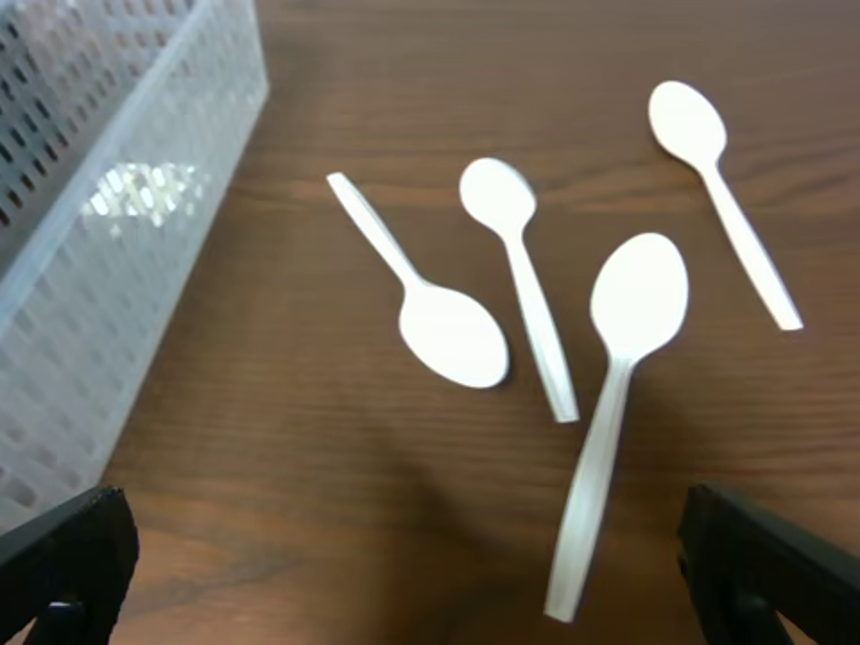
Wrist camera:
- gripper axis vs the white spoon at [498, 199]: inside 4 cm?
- no
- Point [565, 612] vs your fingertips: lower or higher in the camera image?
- lower
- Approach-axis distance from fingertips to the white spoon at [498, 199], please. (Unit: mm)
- 233 mm
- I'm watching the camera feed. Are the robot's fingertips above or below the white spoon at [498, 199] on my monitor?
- below
